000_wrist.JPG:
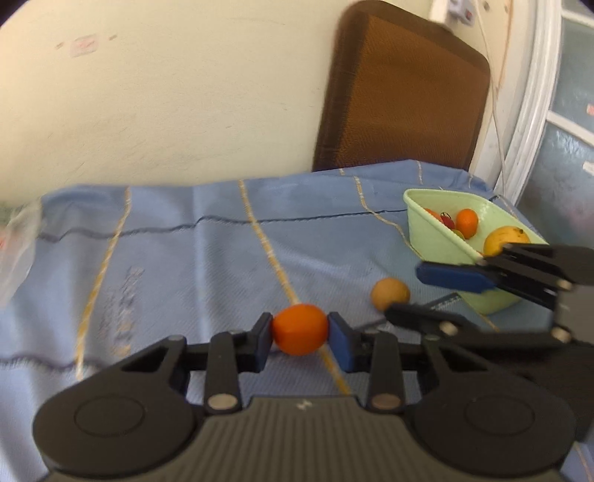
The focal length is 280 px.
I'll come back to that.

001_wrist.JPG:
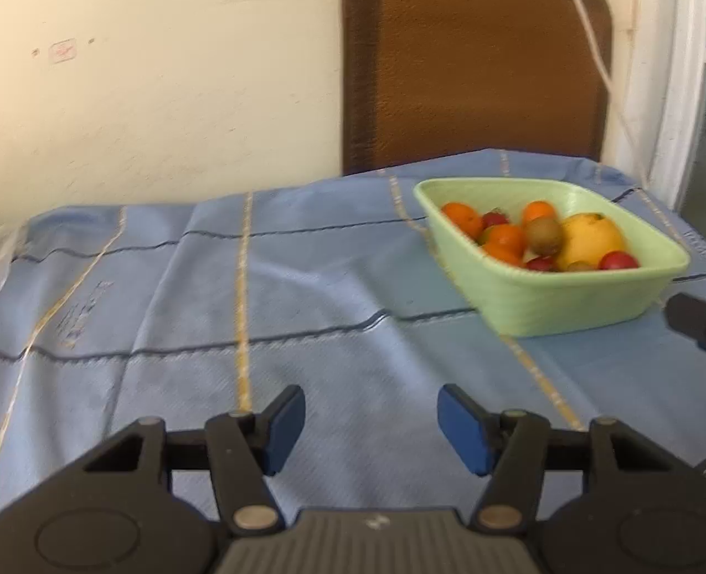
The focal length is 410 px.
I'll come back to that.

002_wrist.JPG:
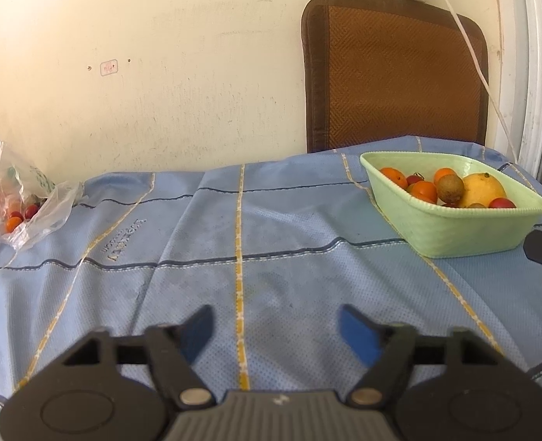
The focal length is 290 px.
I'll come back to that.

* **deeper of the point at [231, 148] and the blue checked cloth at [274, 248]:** the point at [231, 148]
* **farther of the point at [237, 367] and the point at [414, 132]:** the point at [414, 132]
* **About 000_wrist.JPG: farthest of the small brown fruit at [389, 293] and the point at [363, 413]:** the small brown fruit at [389, 293]
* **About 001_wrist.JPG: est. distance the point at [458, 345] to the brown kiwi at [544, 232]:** 9.8 cm
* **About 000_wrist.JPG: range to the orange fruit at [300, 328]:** 13.5 cm
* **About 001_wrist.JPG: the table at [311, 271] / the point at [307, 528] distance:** 24.7 cm
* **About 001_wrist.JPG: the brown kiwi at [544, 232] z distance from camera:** 25.0 cm
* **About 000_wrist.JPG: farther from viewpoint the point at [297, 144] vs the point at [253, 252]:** the point at [297, 144]
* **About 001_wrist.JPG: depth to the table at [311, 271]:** 29.7 cm
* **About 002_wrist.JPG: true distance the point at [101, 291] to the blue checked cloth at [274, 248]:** 15.2 cm
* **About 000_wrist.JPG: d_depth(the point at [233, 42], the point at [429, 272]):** 7.9 cm
